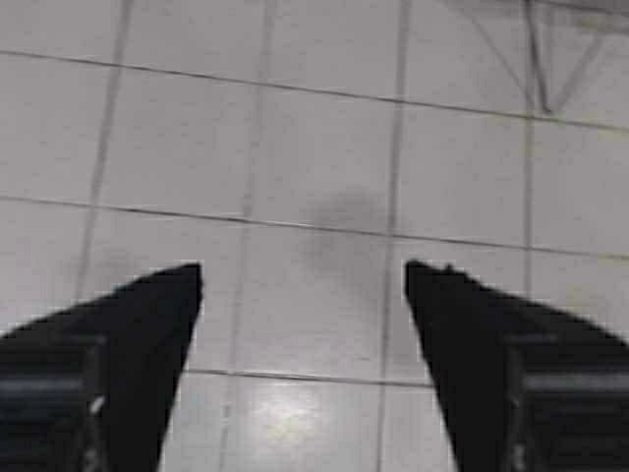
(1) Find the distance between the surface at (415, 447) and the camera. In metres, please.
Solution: The camera is 1.135 metres from the surface at (415, 447).
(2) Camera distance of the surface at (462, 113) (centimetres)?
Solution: Around 126.7 centimetres.
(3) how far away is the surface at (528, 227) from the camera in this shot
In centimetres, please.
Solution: I'd estimate 122.9 centimetres.
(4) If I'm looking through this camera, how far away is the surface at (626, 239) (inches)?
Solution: About 49.1 inches.
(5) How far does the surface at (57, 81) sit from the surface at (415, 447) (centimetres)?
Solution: About 92.3 centimetres, straight-line.
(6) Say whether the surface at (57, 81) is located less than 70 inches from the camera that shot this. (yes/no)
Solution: yes
